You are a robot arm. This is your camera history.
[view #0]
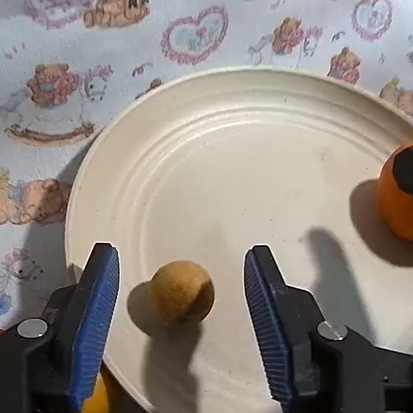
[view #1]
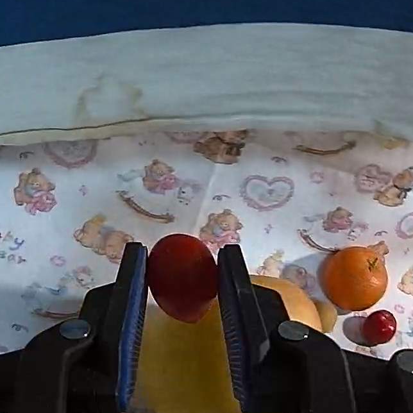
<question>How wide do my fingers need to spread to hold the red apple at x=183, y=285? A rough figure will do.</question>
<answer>3 centimetres</answer>
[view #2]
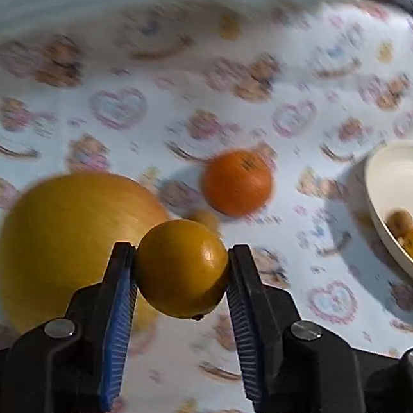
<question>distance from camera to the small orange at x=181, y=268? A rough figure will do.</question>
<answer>11 centimetres</answer>
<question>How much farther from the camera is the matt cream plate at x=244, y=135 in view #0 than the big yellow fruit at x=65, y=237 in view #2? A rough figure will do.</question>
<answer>6 centimetres</answer>
